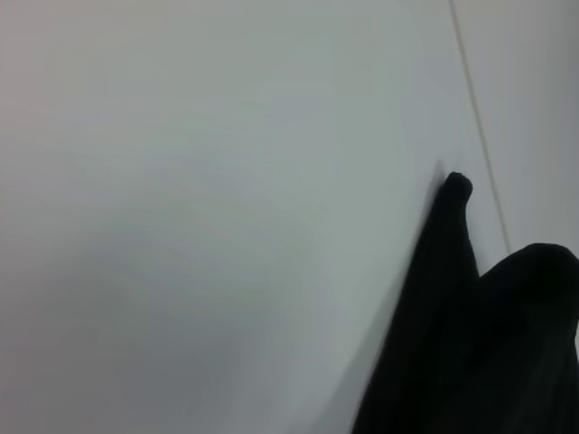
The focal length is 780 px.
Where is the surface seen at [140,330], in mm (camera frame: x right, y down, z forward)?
(-28, 21, 144)

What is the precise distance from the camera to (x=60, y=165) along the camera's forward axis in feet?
0.427

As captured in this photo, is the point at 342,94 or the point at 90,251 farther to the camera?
the point at 342,94

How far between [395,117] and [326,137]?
62mm

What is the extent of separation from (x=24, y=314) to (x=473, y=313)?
218 millimetres

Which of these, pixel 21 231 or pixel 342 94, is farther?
pixel 342 94

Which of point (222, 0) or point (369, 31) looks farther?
point (369, 31)

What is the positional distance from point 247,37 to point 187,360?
0.267 feet

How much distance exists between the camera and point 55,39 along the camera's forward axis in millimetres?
132

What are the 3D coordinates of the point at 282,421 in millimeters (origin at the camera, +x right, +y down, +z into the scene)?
(-2, 50, 190)

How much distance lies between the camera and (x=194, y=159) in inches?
6.54

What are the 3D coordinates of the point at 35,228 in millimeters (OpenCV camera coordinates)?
(-41, 2, 124)

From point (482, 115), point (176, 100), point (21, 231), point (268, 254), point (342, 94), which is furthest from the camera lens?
point (482, 115)

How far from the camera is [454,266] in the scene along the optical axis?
0.310m

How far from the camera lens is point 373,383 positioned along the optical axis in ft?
0.801

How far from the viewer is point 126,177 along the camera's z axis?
0.477ft

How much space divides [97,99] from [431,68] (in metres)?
0.210

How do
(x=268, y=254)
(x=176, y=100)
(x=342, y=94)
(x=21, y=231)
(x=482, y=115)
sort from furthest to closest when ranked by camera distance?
(x=482, y=115)
(x=342, y=94)
(x=268, y=254)
(x=176, y=100)
(x=21, y=231)

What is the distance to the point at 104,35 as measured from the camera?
0.472 ft

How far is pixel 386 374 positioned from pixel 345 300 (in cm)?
3.9

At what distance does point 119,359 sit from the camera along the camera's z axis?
13.9cm

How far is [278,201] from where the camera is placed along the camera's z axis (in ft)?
0.650
